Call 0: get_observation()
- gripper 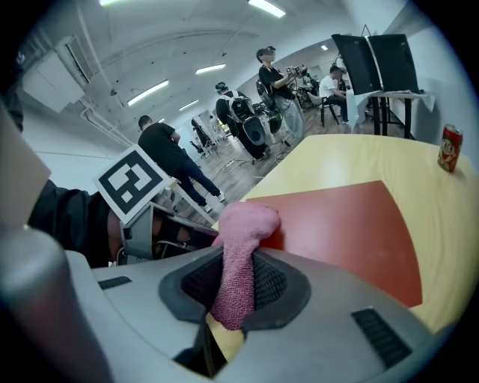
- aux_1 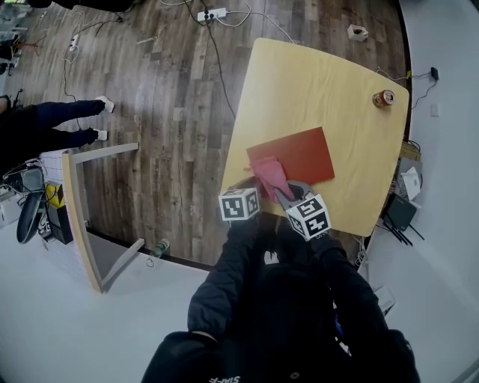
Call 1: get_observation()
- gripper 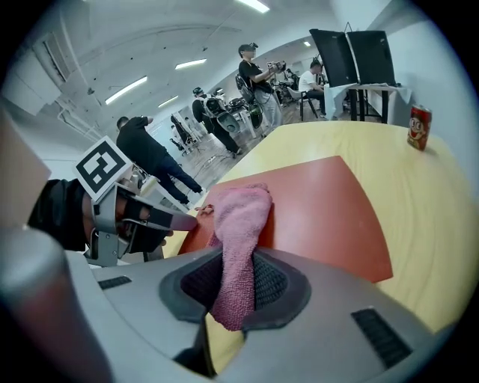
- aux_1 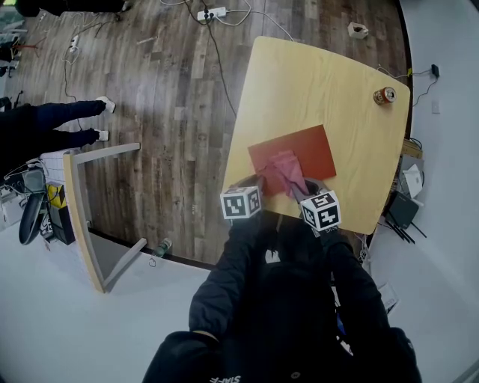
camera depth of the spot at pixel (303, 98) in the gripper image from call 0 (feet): 10.4
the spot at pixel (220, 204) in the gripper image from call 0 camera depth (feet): 5.8
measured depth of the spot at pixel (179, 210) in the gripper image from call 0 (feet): 7.8
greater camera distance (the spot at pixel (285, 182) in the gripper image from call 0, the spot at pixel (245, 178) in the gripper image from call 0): spot at pixel (245, 178) in the gripper image from call 0
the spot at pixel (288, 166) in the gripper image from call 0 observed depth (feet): 1.1
